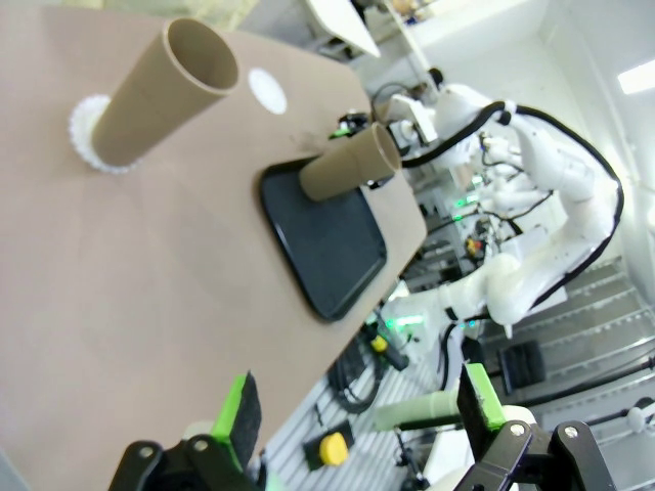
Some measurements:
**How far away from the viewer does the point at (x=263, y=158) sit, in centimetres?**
~56.9 centimetres

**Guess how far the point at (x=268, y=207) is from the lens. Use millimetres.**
~525 millimetres

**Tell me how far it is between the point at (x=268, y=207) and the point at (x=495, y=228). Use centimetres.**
~260.9 centimetres

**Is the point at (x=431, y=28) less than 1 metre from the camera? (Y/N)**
N

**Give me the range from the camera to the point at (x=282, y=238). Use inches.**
~20.8 inches

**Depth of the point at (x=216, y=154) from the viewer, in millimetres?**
~482 millimetres

